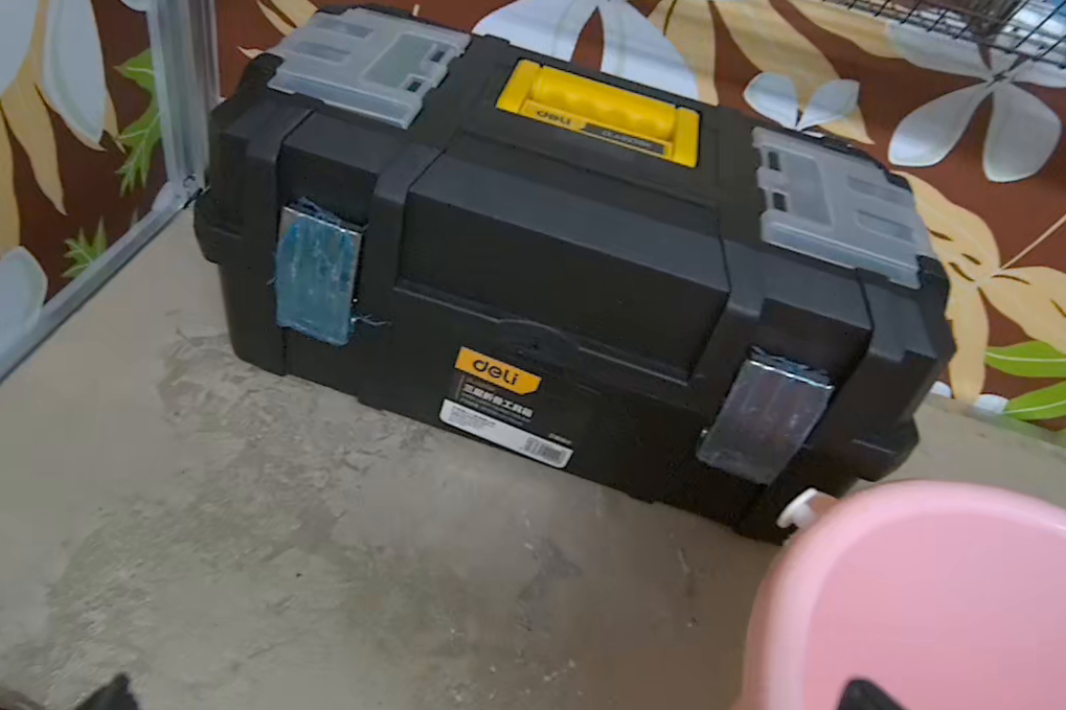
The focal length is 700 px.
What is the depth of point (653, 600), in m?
0.410
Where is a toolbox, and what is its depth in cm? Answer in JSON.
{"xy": [608, 277], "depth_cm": 35.4}
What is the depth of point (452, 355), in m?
0.410
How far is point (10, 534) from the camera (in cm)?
36.6
